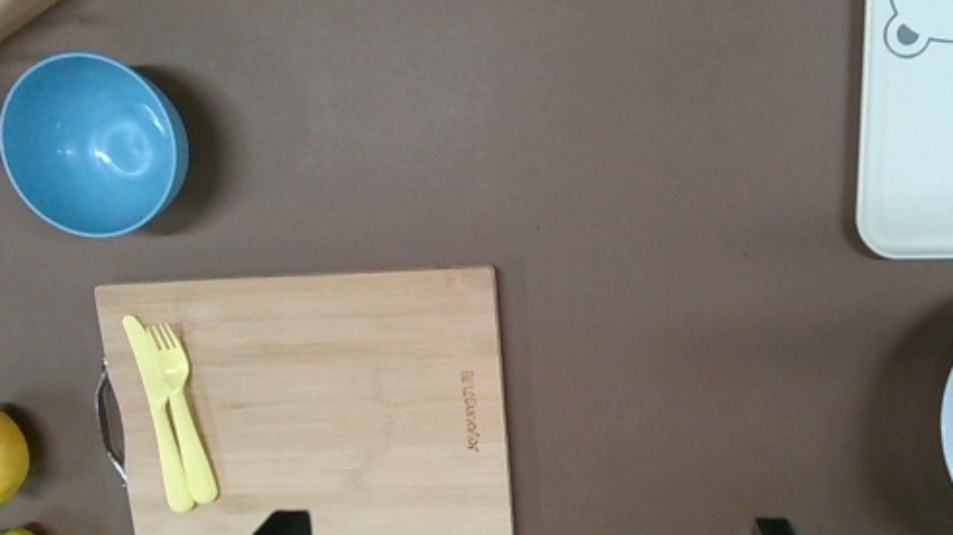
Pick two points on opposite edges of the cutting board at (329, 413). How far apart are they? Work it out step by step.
Actual size ≈ 32.3 cm
Edges: (124, 423), (502, 405)
Apparent size = √((502 - 124)² + (423 - 405)²) = 378 px
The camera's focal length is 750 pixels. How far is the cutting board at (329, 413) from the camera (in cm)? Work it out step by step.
Distance = focal length · actual size / apparent size = 750 · 32.3 / 378 = 64.1 cm
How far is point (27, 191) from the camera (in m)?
0.56
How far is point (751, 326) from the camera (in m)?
0.61
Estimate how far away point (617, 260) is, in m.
0.60
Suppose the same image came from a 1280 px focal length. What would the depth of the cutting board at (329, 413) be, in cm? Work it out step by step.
Distance = focal length · actual size / apparent size = 1280 · 32.3 / 378 = 109.4 cm
